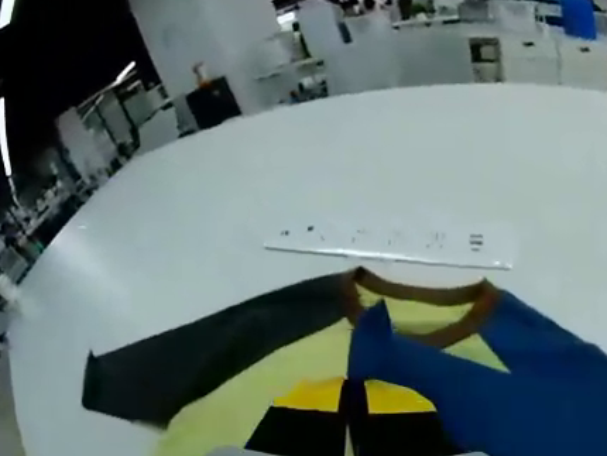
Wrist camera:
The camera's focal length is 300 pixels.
1. which of the spot at [264, 277] and the spot at [187, 181] does the camera see from farther away
the spot at [187, 181]
2. Which lies at the greater depth: the spot at [356, 110] or the spot at [133, 92]?
the spot at [133, 92]
3. Which is the closer of the two, the spot at [305, 21] or the spot at [185, 331]?
the spot at [185, 331]
4. Measure the straight-line distance from the spot at [133, 92] to the spot at [185, 331].
approximately 529.3 cm
5. How far into the scene is the spot at [530, 425], counting from the camera?
approximately 11.5 cm
6. How far from the spot at [264, 277] is the spot at [187, 181]?
approximately 52.4 cm
7. Please determine how far apart the spot at [305, 21] and the spot at [356, 110] are.
approximately 173.5 cm
